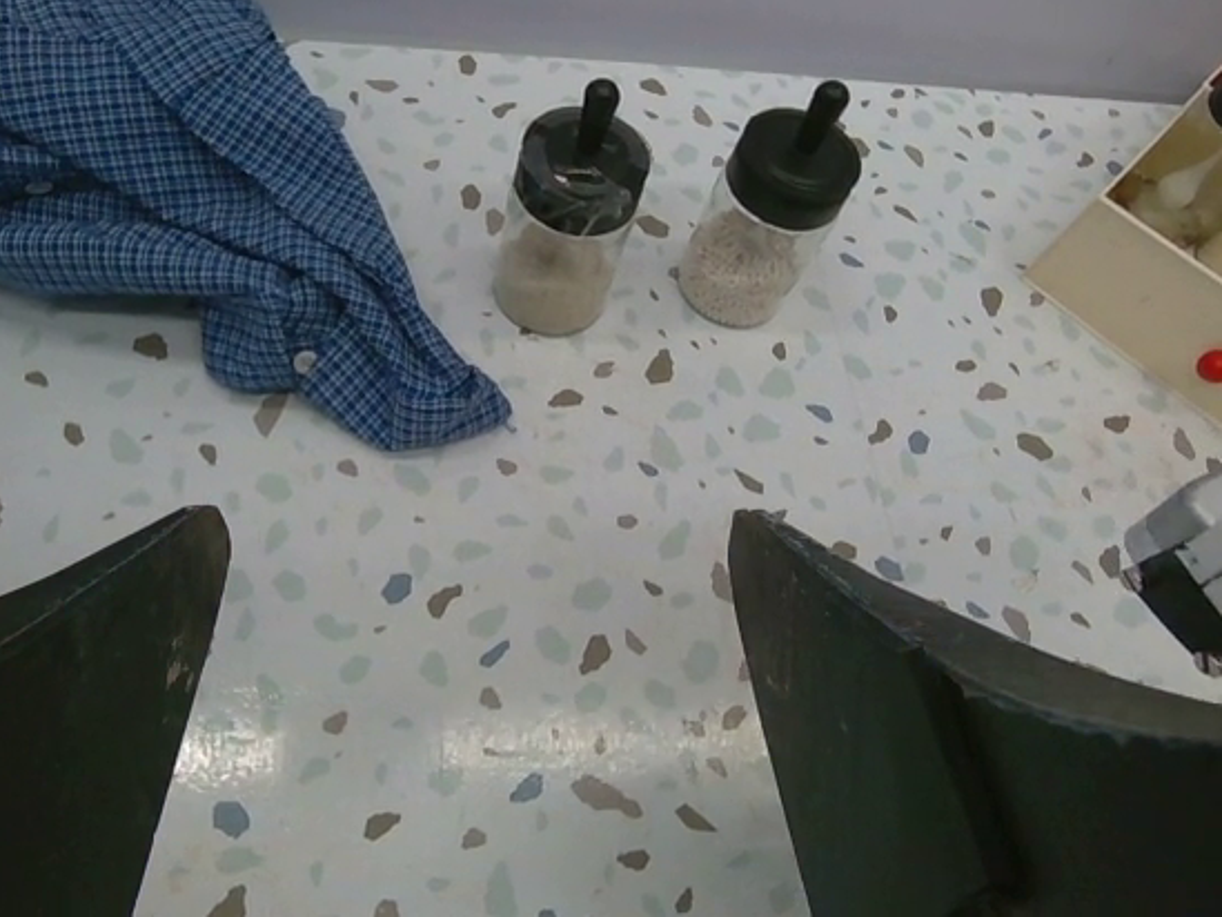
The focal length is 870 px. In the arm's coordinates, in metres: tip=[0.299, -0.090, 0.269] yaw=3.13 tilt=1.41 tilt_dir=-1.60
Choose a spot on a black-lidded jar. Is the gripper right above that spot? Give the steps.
Black-lidded jar: at (789, 176)
Going straight down, the gripper lands at: (428, 773)
Offset right in the image ≈ 0.155 m
Offset up in the image ≈ 0.248 m
Image right, in the arm's axes = (cos(yaw), sin(yaw)) = (cos(3.13), sin(3.13)) = (-1.000, 0.012)
Image up, in the arm's axes = (-sin(yaw), cos(yaw)) = (-0.012, -1.000)
Move = offset right × image right + offset up × image up = 0.155 × (-1.000, 0.012) + 0.248 × (-0.012, -1.000) = (-0.158, -0.246) m
New position = tip + move = (0.299, -0.090) + (-0.158, -0.246) = (0.141, -0.336) m
Distance to move = √((-0.158)² + (-0.246)²) = 0.292 m
Lined up (within 0.02 m)? 0.292 ≥ 0.02, so no
